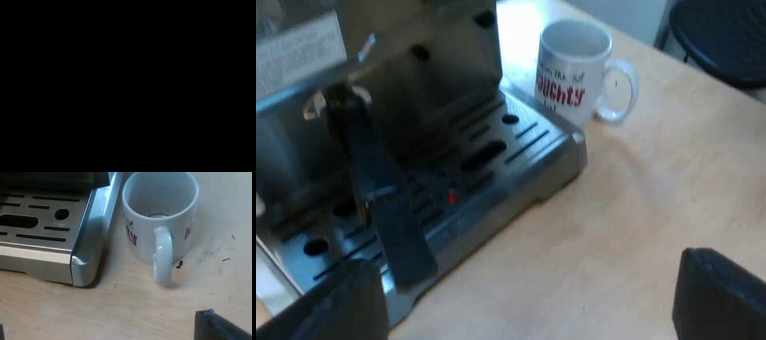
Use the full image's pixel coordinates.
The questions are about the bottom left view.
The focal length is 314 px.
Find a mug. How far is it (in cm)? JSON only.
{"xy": [160, 208], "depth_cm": 41.6}
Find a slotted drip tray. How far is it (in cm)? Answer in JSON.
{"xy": [14, 218], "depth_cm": 41.8}
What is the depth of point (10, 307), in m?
0.41
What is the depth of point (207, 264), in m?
0.40
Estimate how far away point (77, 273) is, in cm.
37.7
